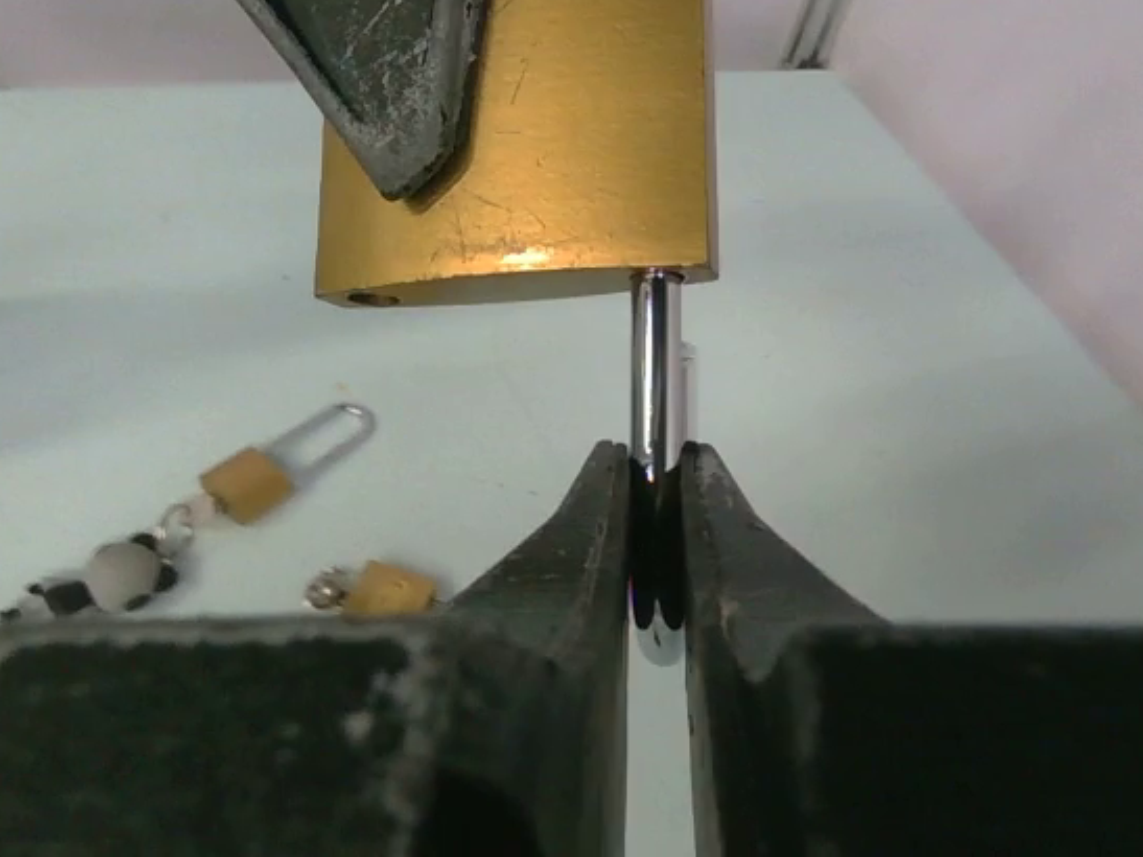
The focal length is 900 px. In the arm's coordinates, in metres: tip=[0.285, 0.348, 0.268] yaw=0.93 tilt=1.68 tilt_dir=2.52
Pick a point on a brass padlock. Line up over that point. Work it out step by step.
Brass padlock: at (571, 199)
Spot straight below the gripper: (658, 462)
Error right in the image ≈ -0.022 m
Error up in the image ≈ 0.017 m
Image right, in the arm's axes = (cos(yaw), sin(yaw)) = (cos(0.93), sin(0.93)) = (0.598, 0.802)
Image up, in the arm's axes = (-sin(yaw), cos(yaw)) = (-0.802, 0.598)
Move = error right × image right + error up × image up = -0.022 × (0.598, 0.802) + 0.017 × (-0.802, 0.598) = (-0.027, -0.007) m
New position = tip + move = (0.285, 0.348) + (-0.027, -0.007) = (0.258, 0.341) m
Distance to move = √((-0.027)² + (-0.007)²) = 0.028 m
Lined up before the move (within 0.02 m)? 0.028 ≥ 0.02, so no
